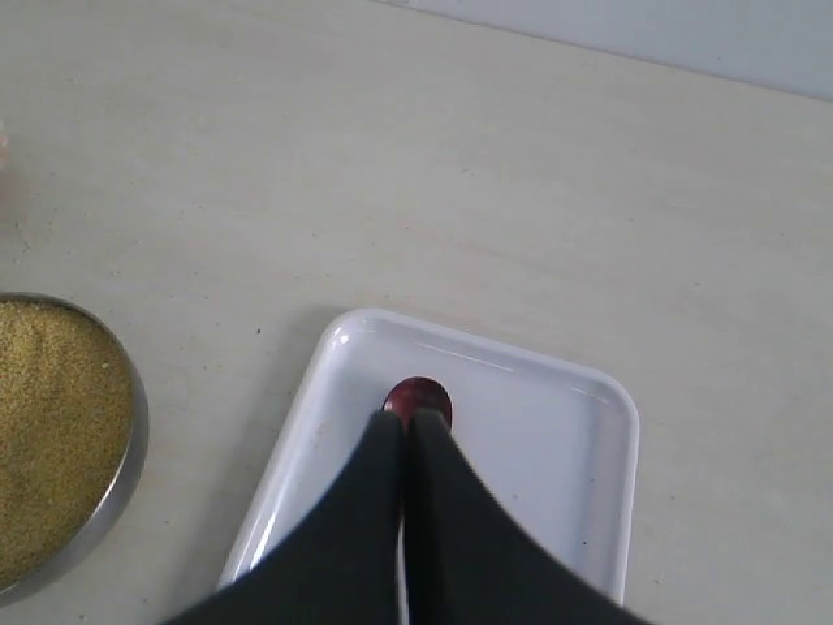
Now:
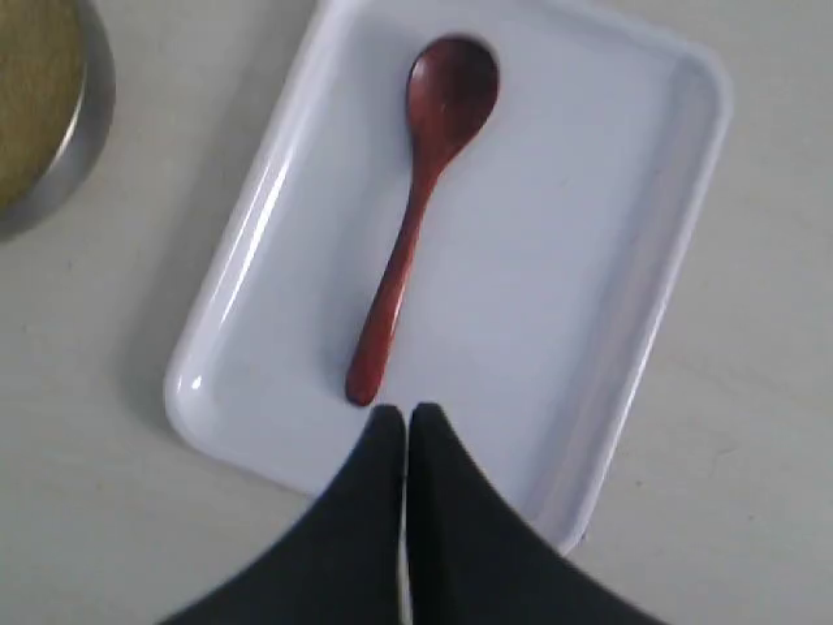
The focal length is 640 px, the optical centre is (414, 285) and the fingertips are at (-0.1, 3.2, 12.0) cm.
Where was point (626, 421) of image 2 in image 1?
out of view
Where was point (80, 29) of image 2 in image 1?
[129, 401]
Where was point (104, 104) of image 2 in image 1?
[140, 457]
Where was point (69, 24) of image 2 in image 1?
[122, 396]
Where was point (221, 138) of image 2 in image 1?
[228, 478]
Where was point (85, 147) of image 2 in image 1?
[119, 496]
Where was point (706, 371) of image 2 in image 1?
out of view
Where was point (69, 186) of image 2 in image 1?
[99, 536]
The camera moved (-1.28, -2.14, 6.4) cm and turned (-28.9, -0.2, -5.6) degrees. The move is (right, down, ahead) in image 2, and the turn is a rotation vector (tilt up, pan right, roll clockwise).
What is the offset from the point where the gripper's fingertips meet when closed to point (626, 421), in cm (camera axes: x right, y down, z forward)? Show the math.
Same point in image 1: out of view, so can't triangulate
Depth ≈ 30.3 cm
Right of the camera = (x − centre x) × depth / focal length = (626 − 414) × 30.3 / 640 = 10.0 cm
Down from the camera = (y − centre y) × depth / focal length = (421 − 285) × 30.3 / 640 = 6.4 cm
Offset = (right, down, depth) − fingertips = (10.0, 6.4, 30.3) − (-0.1, 3.2, 12.0) = (10.1, 3.2, 18.3) cm
Would the fingertips close on that exact spot? no
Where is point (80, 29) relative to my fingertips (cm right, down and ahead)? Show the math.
Same point in image 1: (129, 401)
Lens distortion: small
With the camera's turn undone = (129, 401) rotated by (28.9, 0.2, 5.6) degrees = (124, 39)
Shift in x = 124 − 80 = 44 px
Pixels from centre = 124 − 414 = -290 px
Depth = (focal length × move right − pixels from centre × move ahead) / shift = (640 × (-1.28) − (-290) × 6.4) / 44 = (-819.2 − (-1856)) / 44 = 1036.8 / 44 = 23.6 cm
Right of the camera = (x − centre x) × depth / focal length = (80 − 414) × 23.6 / 640 = -12.3 cm
Down from the camera = (y − centre y) × depth / focal length = (29 − 285) × 23.6 / 640 = -9.4 cm
Offset = (right, down, depth) − fingertips = (-12.3, -9.4, 23.6) − (-0.1, 3.2, 12.0) = (-12.2, -12.6, 11.6) cm
Would the fingertips close on that exact spot? no
